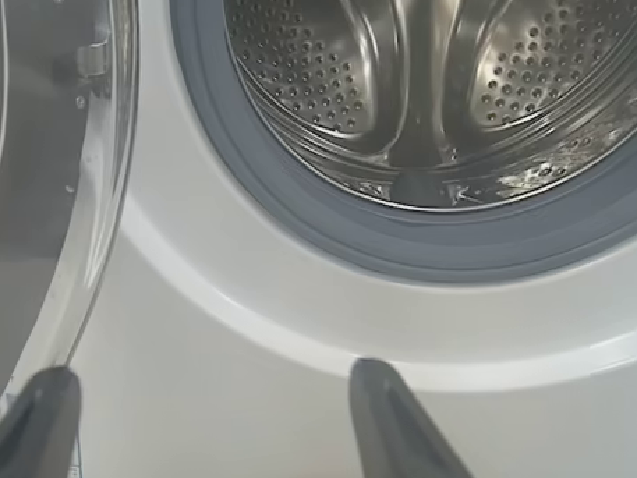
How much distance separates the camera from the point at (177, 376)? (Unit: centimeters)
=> 46.8 centimeters
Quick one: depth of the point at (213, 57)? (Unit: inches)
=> 14.5 inches
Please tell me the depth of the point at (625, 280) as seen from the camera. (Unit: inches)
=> 17.2 inches
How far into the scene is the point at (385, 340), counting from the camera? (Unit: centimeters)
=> 46.7 centimeters
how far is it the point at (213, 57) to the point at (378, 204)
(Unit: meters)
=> 0.146 meters
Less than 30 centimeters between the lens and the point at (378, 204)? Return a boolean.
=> false
